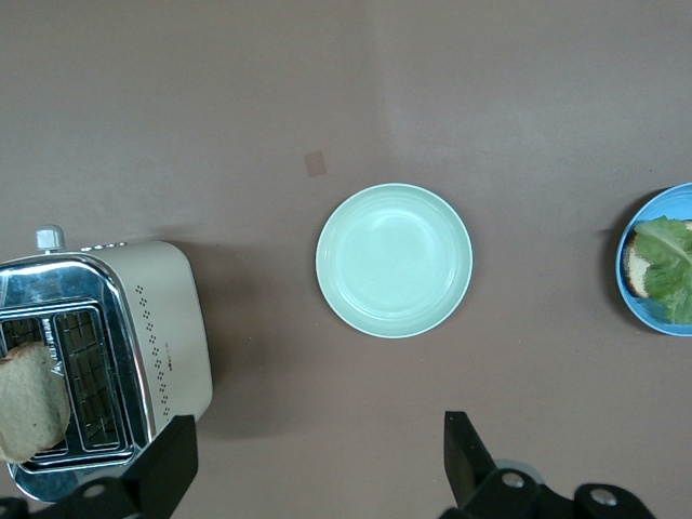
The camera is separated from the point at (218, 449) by 23.6 inches.
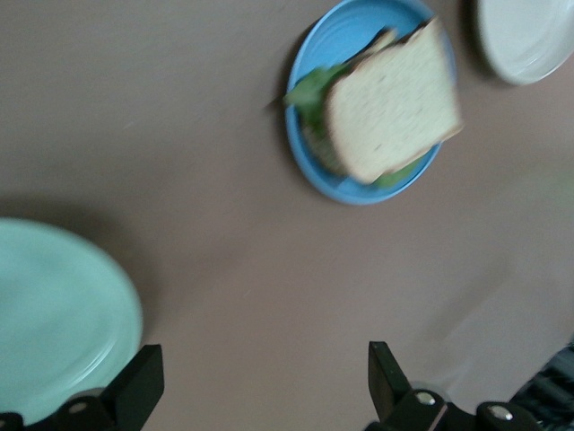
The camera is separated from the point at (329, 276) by 16.6 inches.
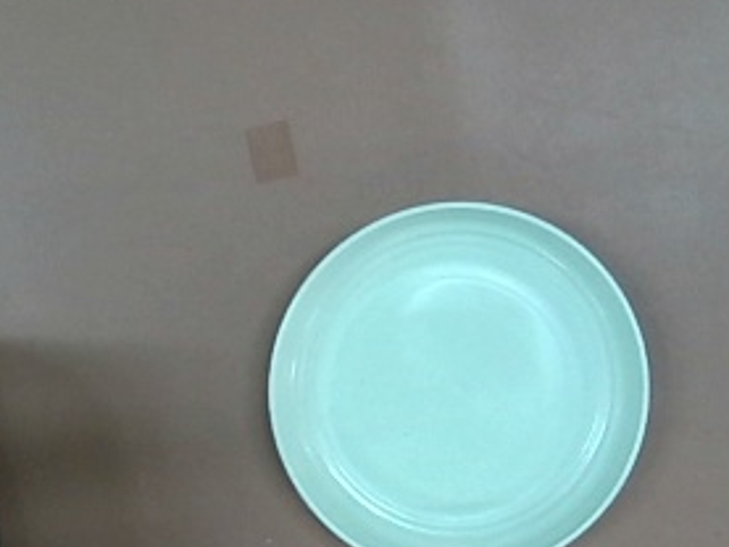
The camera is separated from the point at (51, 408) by 22.1 inches.
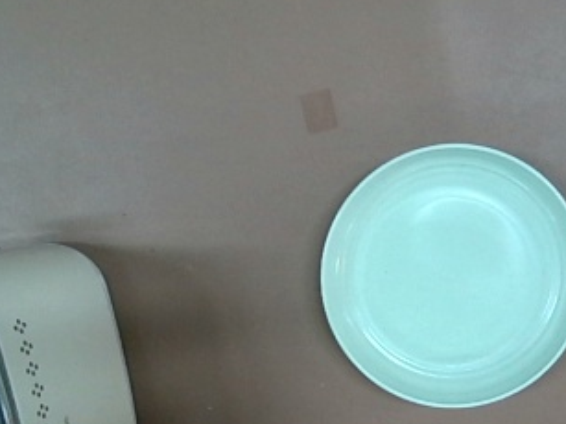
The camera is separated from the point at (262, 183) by 22.2 inches.
